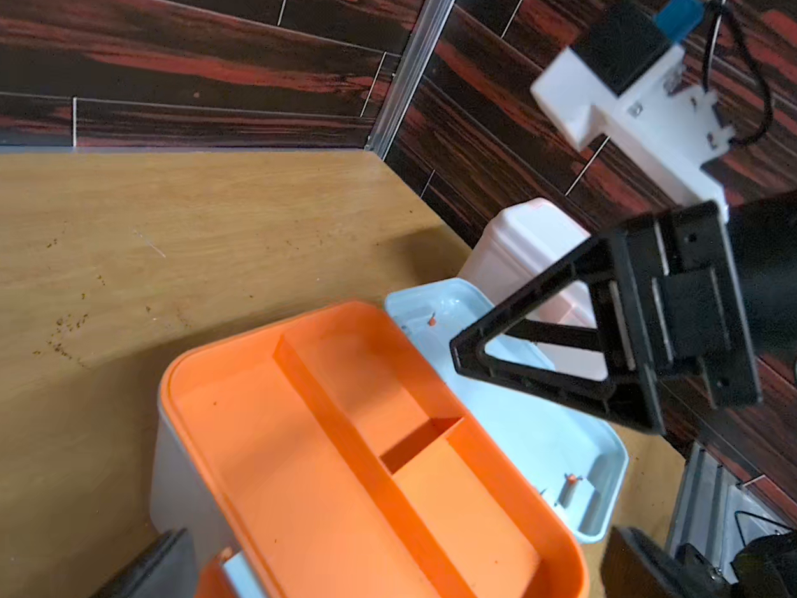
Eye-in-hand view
What is the lateral distance, with direction, from the gripper tips to the orange divided tray at (416, 563) in mm? Return JSON. Count left as positive.
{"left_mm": -13}
